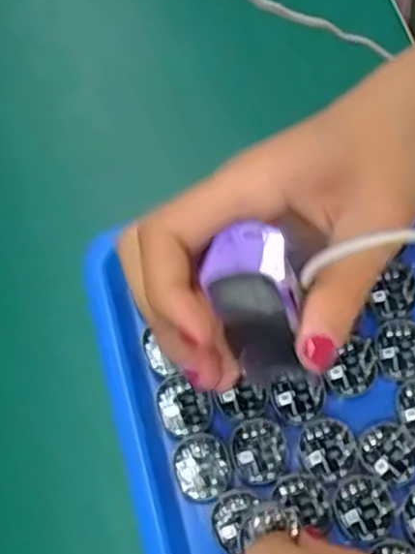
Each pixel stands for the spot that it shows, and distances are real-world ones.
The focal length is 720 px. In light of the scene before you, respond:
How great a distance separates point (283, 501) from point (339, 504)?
24 mm

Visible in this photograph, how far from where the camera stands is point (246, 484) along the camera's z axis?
0.306m

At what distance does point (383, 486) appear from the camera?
301mm

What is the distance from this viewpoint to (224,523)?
298 millimetres

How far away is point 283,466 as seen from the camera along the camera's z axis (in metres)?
0.309

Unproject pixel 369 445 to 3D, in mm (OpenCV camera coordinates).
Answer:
(72, 75, 310)

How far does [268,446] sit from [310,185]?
13.2cm

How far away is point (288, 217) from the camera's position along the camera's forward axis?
9.20 inches

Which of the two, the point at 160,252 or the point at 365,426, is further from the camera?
the point at 365,426

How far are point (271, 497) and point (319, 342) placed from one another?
10.6cm

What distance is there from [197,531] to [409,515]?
3.60 inches

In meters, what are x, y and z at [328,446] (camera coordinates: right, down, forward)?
(0.054, 0.076, 0.311)

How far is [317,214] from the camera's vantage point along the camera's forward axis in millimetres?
237

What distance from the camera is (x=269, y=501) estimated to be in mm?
302

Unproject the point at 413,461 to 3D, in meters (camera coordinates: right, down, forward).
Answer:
(0.091, 0.081, 0.306)

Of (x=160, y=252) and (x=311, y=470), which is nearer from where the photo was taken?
(x=160, y=252)

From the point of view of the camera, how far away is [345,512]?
0.977ft

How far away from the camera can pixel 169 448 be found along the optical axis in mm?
314

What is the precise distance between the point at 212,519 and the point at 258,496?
0.88 inches

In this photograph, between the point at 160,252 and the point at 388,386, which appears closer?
the point at 160,252

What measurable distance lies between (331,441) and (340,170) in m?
0.133
